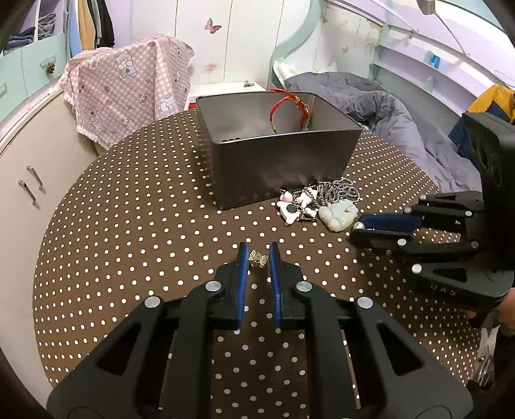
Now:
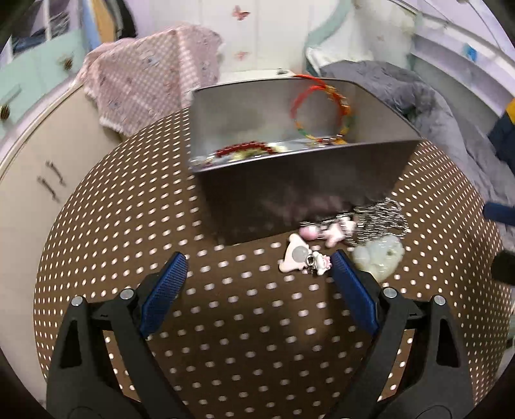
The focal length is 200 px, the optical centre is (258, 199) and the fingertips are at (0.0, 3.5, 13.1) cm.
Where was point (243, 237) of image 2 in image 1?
[235, 204]
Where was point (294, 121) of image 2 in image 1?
[270, 123]
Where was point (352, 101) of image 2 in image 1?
[311, 108]
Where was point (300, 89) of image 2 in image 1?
[275, 100]
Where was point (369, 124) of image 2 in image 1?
[323, 123]
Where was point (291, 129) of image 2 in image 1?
[266, 129]
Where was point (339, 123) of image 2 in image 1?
[302, 124]
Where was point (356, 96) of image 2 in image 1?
[314, 104]
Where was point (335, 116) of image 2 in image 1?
[300, 119]
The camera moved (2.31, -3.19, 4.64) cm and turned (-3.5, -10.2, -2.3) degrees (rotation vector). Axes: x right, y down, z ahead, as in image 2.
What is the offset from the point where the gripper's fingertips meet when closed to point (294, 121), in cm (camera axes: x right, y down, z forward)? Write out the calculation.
In image 1: (270, 123)
Lens distortion: too large to triangulate
Depth by eye ≈ 17.2 cm
Right of the camera ≈ 3.3 cm
Down from the camera ≈ -7.2 cm
From the fingertips = (right, down, depth) - fingertips = (3.3, -7.2, 17.2) - (0.0, 3.5, 13.1) = (3.3, -10.7, 4.1) cm
If I closed now, would that point be between the fingertips? no
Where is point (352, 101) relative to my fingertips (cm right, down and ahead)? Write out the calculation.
In image 1: (311, 108)
Lens distortion: too large to triangulate
Depth by eye ≈ 15.7 cm
Right of the camera ≈ 9.0 cm
Down from the camera ≈ -9.3 cm
From the fingertips = (right, down, depth) - fingertips = (9.0, -9.3, 15.7) - (0.0, 3.5, 13.1) = (9.0, -12.8, 2.6) cm
If I closed now, would that point be between the fingertips? no
